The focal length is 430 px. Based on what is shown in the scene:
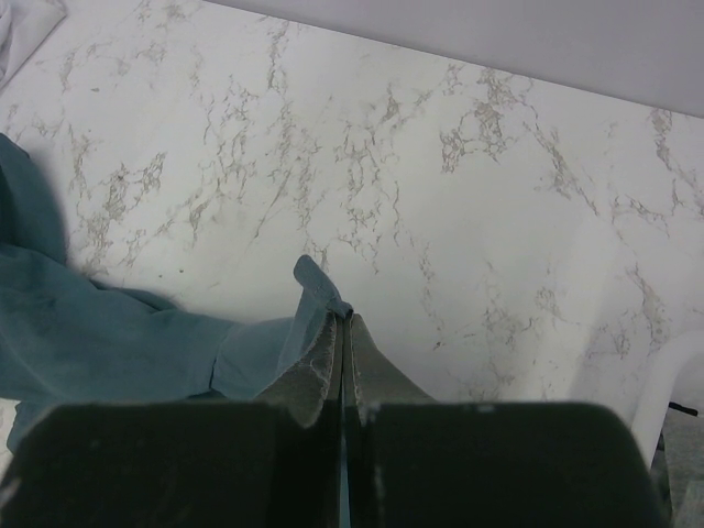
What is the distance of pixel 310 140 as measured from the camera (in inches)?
18.10

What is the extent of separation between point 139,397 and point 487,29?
1.524ft

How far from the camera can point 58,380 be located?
35.5cm

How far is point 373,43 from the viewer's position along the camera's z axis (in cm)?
49.2

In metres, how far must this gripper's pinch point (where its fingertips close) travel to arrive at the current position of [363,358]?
0.047

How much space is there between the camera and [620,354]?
34.5 cm

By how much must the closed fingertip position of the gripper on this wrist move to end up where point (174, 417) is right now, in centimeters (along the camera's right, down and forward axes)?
(-1.2, -0.9, -11.6)

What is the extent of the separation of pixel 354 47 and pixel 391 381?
19.33 inches

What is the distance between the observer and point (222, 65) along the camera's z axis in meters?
0.516

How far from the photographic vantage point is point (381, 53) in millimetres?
486

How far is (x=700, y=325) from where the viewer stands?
0.344 metres

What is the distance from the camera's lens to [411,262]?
1.304ft

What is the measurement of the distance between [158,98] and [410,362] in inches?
16.73

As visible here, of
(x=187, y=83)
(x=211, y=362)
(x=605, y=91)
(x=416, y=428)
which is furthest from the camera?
(x=187, y=83)

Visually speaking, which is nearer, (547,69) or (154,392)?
(154,392)

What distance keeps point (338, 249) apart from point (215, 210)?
0.459 feet

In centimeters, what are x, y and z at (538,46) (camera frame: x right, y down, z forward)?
(18.3, -21.2, 41.5)

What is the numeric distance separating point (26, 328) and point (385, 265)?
0.320 m

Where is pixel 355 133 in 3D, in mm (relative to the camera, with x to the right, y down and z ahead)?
(6, -139, 454)

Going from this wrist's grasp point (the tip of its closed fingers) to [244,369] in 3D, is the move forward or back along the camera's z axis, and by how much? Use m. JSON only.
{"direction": "forward", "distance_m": 0.177}

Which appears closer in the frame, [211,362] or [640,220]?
[211,362]

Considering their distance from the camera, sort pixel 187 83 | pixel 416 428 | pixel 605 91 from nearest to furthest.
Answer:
pixel 416 428
pixel 605 91
pixel 187 83

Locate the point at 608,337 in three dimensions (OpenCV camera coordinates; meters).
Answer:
(0.213, 0.059, 0.351)

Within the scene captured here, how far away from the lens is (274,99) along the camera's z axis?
1.596ft

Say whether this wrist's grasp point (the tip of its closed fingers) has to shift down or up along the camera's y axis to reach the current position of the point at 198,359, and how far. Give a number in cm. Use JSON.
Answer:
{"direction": "down", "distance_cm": 5.6}

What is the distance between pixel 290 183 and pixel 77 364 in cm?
25.4
